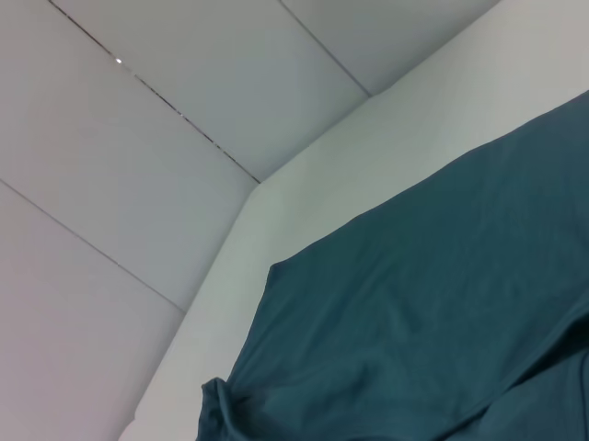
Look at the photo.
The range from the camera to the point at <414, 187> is 0.656 m.
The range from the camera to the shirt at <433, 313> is 0.472 m.
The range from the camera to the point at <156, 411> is 0.834 m.
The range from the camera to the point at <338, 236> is 0.733 m.
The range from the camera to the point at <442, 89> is 0.796 m.
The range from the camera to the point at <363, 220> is 0.704 m.
